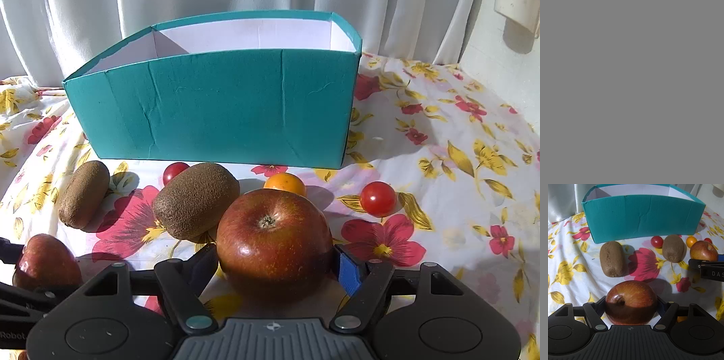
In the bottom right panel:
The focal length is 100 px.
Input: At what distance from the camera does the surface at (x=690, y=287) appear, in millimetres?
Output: Maybe 176 millimetres.
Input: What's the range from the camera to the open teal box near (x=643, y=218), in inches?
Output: 7.3 inches, roughly.
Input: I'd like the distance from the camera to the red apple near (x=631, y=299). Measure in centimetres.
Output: Looks like 10.8 centimetres.
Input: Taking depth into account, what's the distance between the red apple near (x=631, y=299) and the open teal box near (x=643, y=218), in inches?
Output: Roughly 6.3 inches in a straight line.
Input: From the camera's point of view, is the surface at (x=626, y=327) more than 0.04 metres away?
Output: Yes.
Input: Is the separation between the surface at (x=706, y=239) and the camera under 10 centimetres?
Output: No.
